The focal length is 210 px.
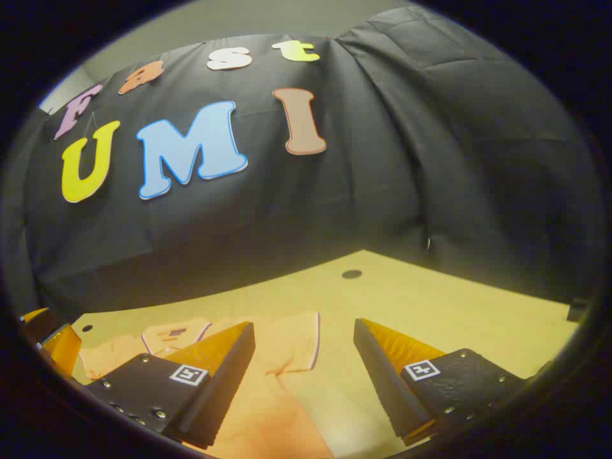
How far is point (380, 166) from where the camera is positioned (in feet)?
2.061

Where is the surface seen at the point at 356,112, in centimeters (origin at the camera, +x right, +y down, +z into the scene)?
(18.0, -46.8, 59.4)

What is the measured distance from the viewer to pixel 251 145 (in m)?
0.529

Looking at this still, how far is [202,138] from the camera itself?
0.483 meters

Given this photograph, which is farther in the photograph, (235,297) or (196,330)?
(235,297)

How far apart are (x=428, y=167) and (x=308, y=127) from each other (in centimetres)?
41.2

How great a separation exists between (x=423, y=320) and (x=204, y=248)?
1.744ft

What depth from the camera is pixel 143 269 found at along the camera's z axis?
435 millimetres

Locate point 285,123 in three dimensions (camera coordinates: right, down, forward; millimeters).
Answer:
(-61, -370, 547)

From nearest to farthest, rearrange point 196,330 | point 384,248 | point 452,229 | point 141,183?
point 196,330
point 141,183
point 452,229
point 384,248

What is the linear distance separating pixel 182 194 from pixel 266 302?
1.270ft

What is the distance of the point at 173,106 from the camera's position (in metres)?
0.441

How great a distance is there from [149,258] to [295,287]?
1.377 feet

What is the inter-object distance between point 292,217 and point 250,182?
0.540 feet

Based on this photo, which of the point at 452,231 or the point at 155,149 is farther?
the point at 452,231

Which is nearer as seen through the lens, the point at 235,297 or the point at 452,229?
the point at 235,297

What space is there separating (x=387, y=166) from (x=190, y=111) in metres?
0.682

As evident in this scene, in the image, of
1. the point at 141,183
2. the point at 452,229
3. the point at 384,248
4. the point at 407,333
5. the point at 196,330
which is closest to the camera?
the point at 407,333

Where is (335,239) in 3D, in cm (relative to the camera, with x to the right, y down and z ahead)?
(9.2, 3.5, 63.0)

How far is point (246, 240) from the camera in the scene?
0.541 m

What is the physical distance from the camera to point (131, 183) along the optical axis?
1.371 feet

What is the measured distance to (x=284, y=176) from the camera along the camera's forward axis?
1.863 ft

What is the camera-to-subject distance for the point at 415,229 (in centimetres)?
65.0
